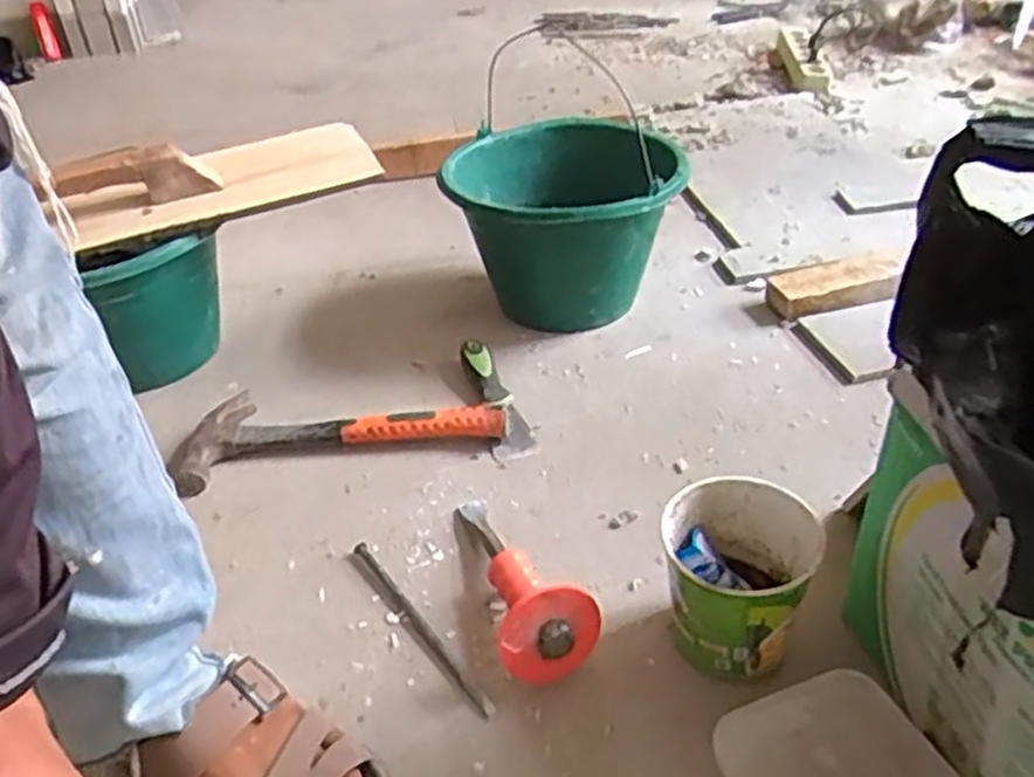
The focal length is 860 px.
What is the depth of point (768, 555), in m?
0.57
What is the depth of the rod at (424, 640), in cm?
67.8
